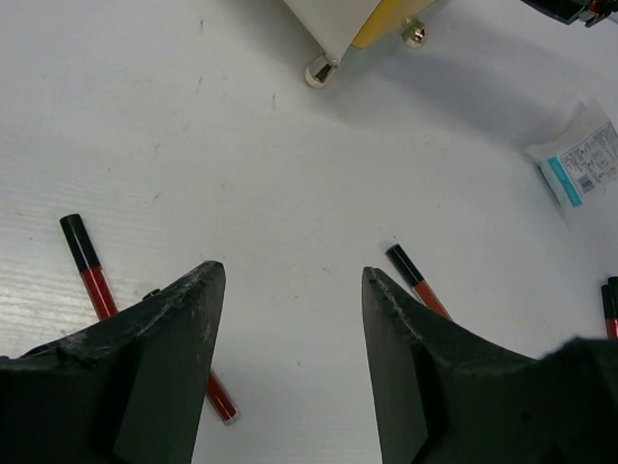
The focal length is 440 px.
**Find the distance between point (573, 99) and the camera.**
56 centimeters, roughly.

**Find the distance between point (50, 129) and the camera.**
30 centimeters, roughly.

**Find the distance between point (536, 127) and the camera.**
52 centimeters, roughly.

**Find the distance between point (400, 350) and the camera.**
9 centimeters, roughly.

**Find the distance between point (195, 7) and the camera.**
37 centimeters, roughly.

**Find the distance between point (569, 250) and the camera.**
49 centimeters, roughly.

